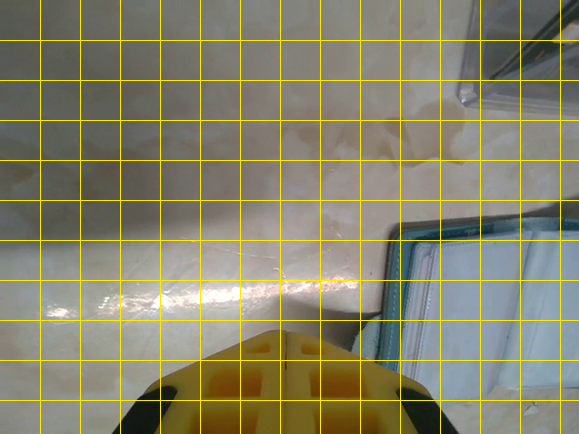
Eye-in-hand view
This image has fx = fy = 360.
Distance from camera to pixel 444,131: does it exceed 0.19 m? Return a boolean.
False

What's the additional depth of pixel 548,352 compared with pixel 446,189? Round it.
Along the viewing axis, pixel 548,352 lies beyond pixel 446,189 by 0.03 m.

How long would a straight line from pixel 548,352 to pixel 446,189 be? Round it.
A string stretched from pixel 548,352 to pixel 446,189 would measure 0.12 m.

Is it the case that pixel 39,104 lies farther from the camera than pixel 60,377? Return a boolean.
False

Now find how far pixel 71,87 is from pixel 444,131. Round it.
The estimated distance from pixel 71,87 to pixel 444,131 is 0.14 m.

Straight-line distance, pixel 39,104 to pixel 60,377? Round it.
The vector from pixel 39,104 to pixel 60,377 has a length of 0.09 m.

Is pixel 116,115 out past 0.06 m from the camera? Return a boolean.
True

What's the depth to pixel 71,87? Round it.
The depth of pixel 71,87 is 0.10 m.

